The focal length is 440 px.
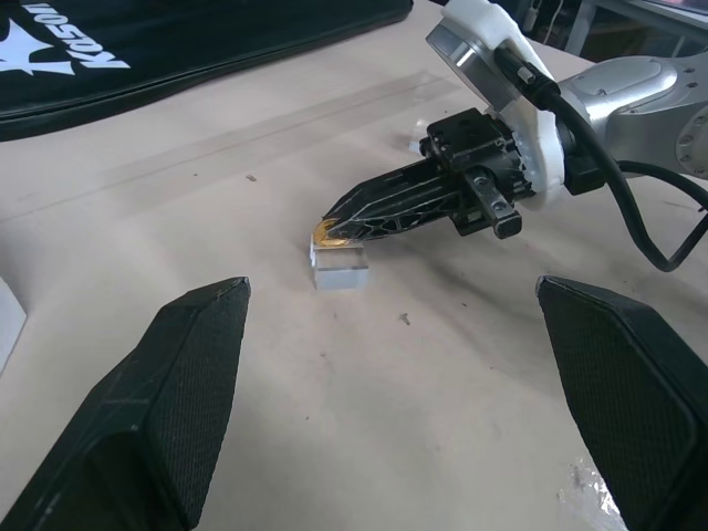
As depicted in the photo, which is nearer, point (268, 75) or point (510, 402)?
point (510, 402)

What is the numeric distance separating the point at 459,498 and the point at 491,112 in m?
0.183

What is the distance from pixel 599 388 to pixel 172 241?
244 millimetres

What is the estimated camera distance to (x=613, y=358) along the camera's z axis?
73 millimetres

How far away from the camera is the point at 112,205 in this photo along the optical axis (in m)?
0.280

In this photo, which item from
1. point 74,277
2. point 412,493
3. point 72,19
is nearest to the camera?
point 412,493

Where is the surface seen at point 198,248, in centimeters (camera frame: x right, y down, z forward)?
(-9.3, -1.1, 26.1)

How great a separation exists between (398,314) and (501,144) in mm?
103

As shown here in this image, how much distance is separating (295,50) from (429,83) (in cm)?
15.0

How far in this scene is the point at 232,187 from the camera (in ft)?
1.006

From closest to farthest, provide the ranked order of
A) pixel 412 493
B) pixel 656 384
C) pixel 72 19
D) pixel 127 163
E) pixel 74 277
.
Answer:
pixel 656 384
pixel 412 493
pixel 74 277
pixel 127 163
pixel 72 19

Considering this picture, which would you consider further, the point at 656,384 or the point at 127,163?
the point at 127,163

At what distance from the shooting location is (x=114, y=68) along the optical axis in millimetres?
378

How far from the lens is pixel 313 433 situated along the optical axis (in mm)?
192

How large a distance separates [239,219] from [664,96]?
24.5cm

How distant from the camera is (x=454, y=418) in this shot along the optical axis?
20.5cm

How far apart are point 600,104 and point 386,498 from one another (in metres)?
0.211

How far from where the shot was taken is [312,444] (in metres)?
0.189

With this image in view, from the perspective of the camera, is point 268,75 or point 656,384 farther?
point 268,75

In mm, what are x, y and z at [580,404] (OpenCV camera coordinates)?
(43, 26, 84)

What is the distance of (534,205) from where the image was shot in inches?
9.28

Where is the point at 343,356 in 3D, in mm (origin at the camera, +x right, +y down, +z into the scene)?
(-6, 45, 222)

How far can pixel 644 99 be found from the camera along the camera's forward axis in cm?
21.9
